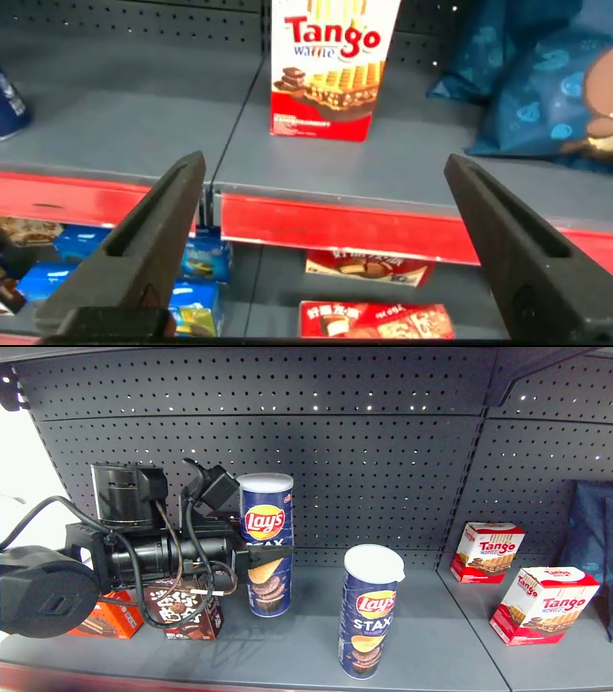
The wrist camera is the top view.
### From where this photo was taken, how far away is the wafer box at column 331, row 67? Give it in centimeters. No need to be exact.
Approximately 29 cm.

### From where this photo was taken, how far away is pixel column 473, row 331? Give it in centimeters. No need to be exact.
Approximately 60 cm.

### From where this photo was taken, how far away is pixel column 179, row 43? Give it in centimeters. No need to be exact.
Approximately 49 cm.

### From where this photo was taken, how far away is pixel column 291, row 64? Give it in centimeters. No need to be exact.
Approximately 28 cm.

